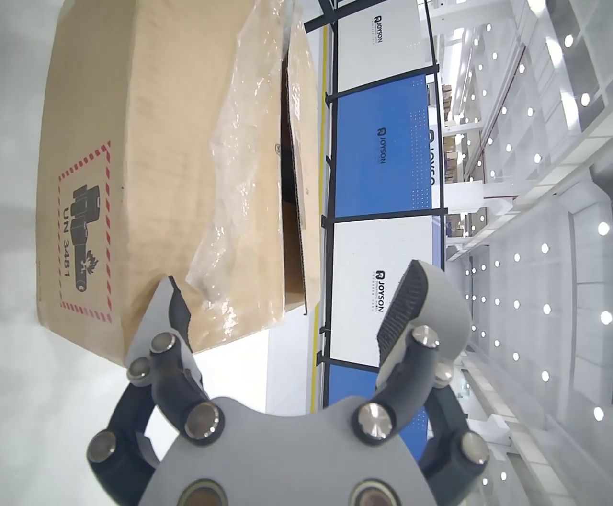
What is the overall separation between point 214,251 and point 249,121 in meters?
0.105

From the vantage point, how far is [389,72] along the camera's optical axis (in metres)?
2.163

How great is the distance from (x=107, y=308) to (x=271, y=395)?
5.771 ft

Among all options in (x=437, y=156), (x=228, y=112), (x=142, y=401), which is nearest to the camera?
(x=142, y=401)

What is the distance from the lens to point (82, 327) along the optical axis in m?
0.146

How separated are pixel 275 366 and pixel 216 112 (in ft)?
5.726

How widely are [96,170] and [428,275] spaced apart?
178mm

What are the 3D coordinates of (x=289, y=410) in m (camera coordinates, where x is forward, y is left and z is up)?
(1.842, 0.059, -1.209)

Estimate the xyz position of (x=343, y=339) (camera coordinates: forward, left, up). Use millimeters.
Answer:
(2201, -431, -782)

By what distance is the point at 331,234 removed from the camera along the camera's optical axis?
2.258m

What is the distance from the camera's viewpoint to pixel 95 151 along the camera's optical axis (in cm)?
12.7

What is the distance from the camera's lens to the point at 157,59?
0.388 feet

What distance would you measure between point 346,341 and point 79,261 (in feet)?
7.488

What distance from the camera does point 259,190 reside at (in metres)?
0.189

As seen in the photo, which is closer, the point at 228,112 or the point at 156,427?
the point at 228,112

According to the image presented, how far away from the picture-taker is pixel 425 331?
0.075 metres

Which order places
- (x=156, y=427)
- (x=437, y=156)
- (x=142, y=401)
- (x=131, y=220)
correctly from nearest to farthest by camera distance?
(x=142, y=401) → (x=131, y=220) → (x=156, y=427) → (x=437, y=156)

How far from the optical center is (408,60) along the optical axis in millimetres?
2099

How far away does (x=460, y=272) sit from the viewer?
607.4 cm

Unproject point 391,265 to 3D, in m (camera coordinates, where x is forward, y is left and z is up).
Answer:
(2.057, -0.844, -0.087)

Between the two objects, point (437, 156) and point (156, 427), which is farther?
point (437, 156)

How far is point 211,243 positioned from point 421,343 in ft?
0.435

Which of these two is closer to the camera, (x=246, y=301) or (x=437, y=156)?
(x=246, y=301)
